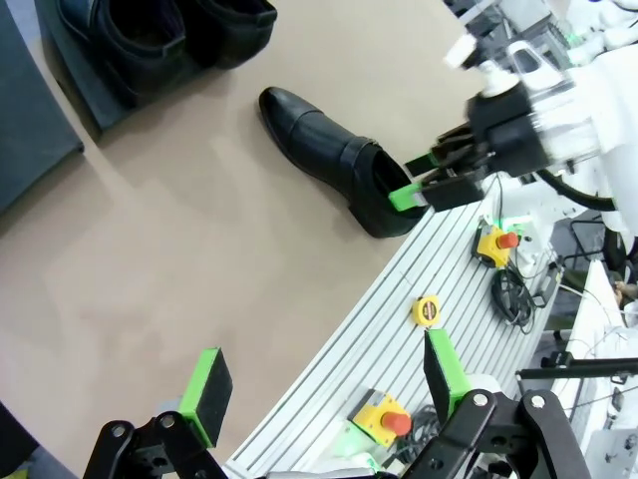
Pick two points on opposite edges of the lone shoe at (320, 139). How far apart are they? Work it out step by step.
True size ≈ 27.2 cm
Opposite edges: (265, 89), (414, 226)
Apparent size = √((414 - 265)² + (226 - 89)²) = 202 px
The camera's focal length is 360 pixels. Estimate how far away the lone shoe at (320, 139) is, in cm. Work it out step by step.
Distance = focal length × true size / apparent size = 360 × 27.2 / 202 = 48.5 cm
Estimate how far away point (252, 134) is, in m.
0.47
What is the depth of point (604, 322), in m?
0.95
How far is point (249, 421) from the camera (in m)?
0.40
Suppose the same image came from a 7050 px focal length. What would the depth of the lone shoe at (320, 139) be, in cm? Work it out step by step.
Distance = focal length × true size / apparent size = 7050 × 27.2 / 202 = 949.3 cm
